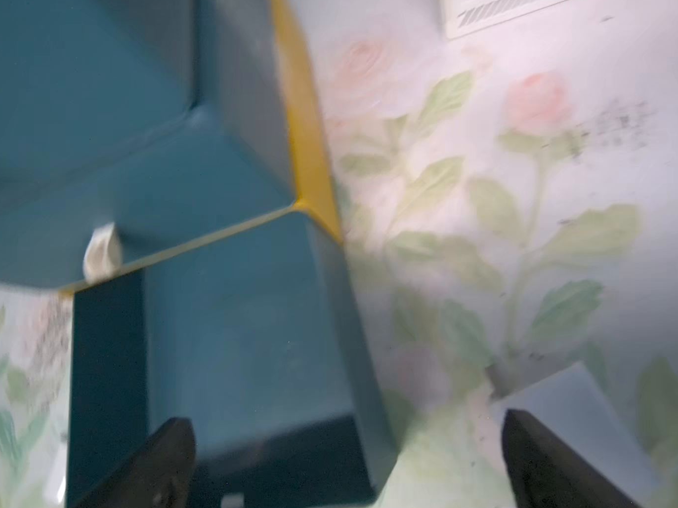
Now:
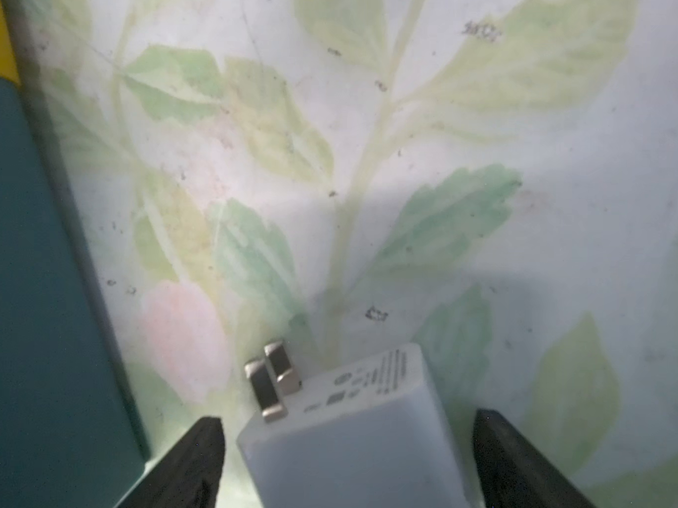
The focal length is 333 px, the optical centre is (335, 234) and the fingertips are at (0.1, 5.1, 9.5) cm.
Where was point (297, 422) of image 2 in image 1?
[523, 401]
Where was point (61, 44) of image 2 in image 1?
[357, 230]
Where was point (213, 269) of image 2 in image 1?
[437, 334]
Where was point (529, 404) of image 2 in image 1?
[639, 407]
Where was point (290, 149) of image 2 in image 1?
[478, 274]
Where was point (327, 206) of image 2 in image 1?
[500, 300]
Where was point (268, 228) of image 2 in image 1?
[468, 312]
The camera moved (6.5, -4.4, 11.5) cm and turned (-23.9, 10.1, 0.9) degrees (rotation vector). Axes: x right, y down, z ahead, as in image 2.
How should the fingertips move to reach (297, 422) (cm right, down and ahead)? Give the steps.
Same point in image 1: (523, 401)
Lens distortion: small
Corrected for the turn = (523, 401) rotated by (23.9, -10.1, -0.9) degrees = (439, 242)
Parallax in y = 242 − 422 = -180 px
Pixels from centre = 242 − 234 = 8 px
Depth = (focal length × move down − pixels from centre × move ahead) / parallax = (333 × (-4.4) − 8 × 11.5) / (-180) = (-1465.2 − 92) / (-180) = -1557.2 / (-180) = 8.7 cm
Right of the camera ≈ -1.0 cm
Down from the camera ≈ 4.6 cm
Offset = (right, down, depth) − fingertips = (-1.0, 4.6, 8.7) − (0.1, 5.1, 9.5) = (-1.1, -0.5, -0.8) cm
Between the fingers? yes
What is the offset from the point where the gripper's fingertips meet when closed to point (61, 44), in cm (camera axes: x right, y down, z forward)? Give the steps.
Same point in image 1: (357, 230)
Lens distortion: small
Corrected for the turn = (357, 230) rotated by (23.9, -10.1, -0.9) degrees = (295, 81)
Parallax in x = 295 − 61 = 234 px
Pixels from centre = 295 − 335 = -40 px
Depth = (focal length × move right − pixels from centre × move ahead) / parallax = (333 × 6.5 − (-40) × 11.5) / 234 = (2164.5 − (-460)) / 234 = 2624.5 / 234 = 11.2 cm
Right of the camera ≈ -9.3 cm
Down from the camera ≈ -6.0 cm
Offset = (right, down, depth) − fingertips = (-9.3, -6.0, 11.2) − (0.1, 5.1, 9.5) = (-9.4, -11.1, 1.7) cm
Between the fingers? no
